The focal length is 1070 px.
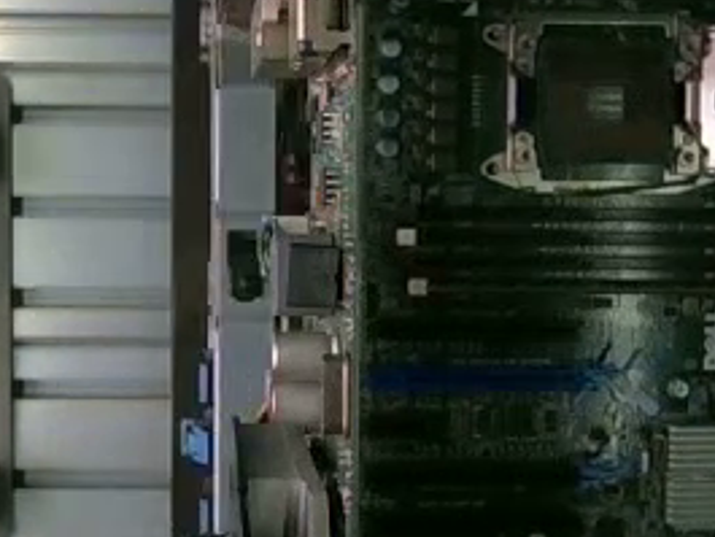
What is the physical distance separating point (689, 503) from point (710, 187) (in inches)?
5.27

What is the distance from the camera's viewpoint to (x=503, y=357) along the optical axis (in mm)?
457

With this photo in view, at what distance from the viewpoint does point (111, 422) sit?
1.492ft

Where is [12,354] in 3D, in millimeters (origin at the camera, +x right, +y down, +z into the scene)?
(-150, 37, 446)

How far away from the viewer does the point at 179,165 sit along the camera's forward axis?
439 mm

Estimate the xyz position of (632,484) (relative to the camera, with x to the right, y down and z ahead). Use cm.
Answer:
(11.6, 9.2, 46.8)

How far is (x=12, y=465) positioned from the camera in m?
0.448

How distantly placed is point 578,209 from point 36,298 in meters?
0.234

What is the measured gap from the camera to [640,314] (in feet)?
1.529

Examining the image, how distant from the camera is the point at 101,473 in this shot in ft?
1.492

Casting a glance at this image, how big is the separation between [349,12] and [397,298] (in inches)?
12.29

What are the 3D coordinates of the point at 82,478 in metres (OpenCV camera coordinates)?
(-0.120, 0.092, 0.454)

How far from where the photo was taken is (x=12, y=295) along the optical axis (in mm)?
447

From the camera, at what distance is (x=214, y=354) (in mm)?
298

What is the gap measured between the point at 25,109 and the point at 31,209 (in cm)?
4.3

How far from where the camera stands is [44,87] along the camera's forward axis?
447mm

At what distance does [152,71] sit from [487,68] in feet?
0.465

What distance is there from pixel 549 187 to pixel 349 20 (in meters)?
0.327
